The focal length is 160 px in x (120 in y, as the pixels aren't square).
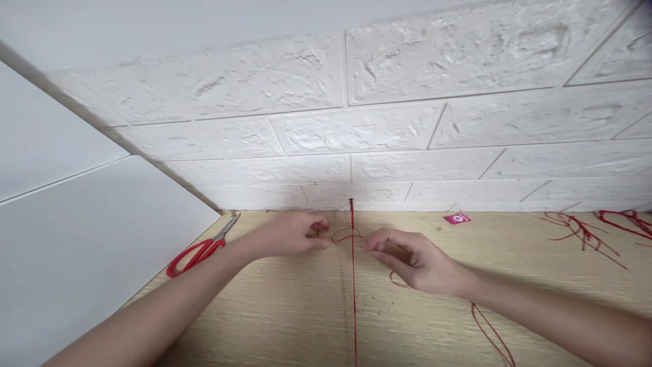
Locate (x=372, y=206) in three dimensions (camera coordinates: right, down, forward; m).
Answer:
(0.093, 0.064, 0.345)

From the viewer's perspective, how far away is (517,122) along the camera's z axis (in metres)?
0.18

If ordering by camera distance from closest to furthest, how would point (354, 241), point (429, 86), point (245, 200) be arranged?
point (429, 86)
point (354, 241)
point (245, 200)

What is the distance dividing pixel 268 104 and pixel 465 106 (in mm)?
213

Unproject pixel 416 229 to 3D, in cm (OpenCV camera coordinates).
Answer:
(16.9, 11.8, 31.4)

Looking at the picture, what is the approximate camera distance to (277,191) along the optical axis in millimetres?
324

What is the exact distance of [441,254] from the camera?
0.652ft

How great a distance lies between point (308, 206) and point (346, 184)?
0.404 ft

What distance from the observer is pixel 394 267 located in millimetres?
210

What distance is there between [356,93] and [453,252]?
0.34 metres

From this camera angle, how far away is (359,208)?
357 mm

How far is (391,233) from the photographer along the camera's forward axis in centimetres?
21.4

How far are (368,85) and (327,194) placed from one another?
0.23 m

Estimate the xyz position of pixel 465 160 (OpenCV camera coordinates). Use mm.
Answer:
(193, -43, 229)

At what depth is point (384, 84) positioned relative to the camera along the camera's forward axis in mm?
157

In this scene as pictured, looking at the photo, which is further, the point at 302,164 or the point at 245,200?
the point at 245,200

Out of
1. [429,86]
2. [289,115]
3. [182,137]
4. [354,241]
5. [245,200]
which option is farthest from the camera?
[245,200]

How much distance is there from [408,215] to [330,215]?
16.4cm

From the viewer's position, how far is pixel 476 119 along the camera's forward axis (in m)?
0.18

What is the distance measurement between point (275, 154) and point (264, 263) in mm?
252

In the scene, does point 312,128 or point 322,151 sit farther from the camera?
point 322,151

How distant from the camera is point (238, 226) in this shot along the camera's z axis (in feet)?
1.19
